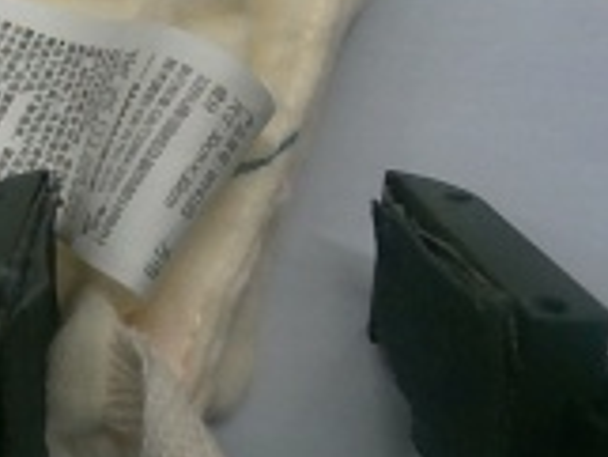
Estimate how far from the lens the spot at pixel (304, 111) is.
around 0.101 meters

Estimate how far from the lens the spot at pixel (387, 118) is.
around 0.131 meters

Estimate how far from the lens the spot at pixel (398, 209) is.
around 0.093 meters

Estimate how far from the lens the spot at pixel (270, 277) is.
around 0.120 meters

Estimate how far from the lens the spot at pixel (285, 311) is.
around 0.117 meters

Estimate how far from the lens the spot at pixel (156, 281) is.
around 0.091 meters

